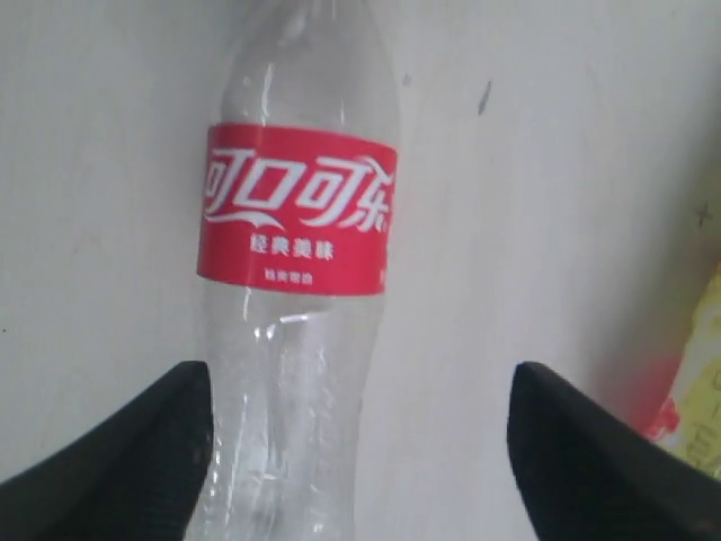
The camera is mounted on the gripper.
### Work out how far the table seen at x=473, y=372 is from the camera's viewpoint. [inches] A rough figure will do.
The camera is 9 in from the table seen at x=473, y=372.

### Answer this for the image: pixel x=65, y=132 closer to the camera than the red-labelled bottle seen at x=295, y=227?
no

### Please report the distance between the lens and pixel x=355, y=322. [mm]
Its depth is about 226 mm.

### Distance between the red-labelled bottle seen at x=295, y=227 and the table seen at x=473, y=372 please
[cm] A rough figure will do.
That's roughly 12 cm.

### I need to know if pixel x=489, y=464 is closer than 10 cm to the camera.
no

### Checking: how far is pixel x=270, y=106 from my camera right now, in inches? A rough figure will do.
Looks like 9 in.

